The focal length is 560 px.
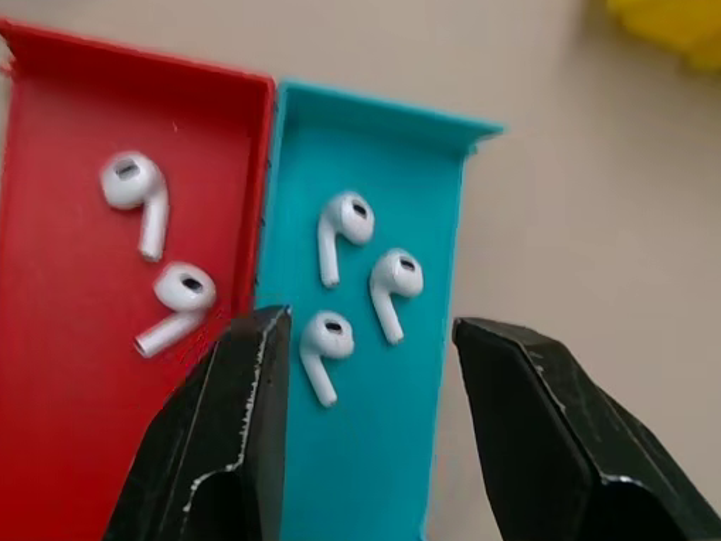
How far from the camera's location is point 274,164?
0.15m

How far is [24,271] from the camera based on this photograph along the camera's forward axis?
6.17 inches

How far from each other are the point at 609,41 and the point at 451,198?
9.7 cm

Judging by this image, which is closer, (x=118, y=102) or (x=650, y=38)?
(x=118, y=102)

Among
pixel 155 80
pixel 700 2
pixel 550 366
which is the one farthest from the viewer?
pixel 700 2

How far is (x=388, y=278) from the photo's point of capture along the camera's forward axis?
0.18 metres

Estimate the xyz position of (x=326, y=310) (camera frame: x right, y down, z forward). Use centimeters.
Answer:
(-1.1, 1.3, 18.1)

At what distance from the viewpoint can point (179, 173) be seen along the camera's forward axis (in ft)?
0.56

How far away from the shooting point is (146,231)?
0.530 feet

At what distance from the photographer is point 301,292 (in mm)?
178

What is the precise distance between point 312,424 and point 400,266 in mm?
58

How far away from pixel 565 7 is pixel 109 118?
16.9cm

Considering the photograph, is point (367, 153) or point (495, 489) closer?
point (495, 489)

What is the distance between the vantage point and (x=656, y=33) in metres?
0.21

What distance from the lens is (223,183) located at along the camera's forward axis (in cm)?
17.3

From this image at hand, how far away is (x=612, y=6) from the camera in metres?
0.20

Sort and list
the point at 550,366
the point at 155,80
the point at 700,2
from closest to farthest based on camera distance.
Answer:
the point at 550,366
the point at 155,80
the point at 700,2

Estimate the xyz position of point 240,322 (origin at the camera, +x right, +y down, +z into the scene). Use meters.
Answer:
(-0.019, 0.008, 0.086)

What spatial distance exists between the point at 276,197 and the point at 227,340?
103mm

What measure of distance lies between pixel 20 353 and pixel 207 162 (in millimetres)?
79

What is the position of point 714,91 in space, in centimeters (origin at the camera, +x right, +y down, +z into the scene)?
(14.6, -7.4, 23.8)

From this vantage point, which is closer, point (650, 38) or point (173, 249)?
point (173, 249)

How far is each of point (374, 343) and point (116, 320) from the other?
3.20 inches
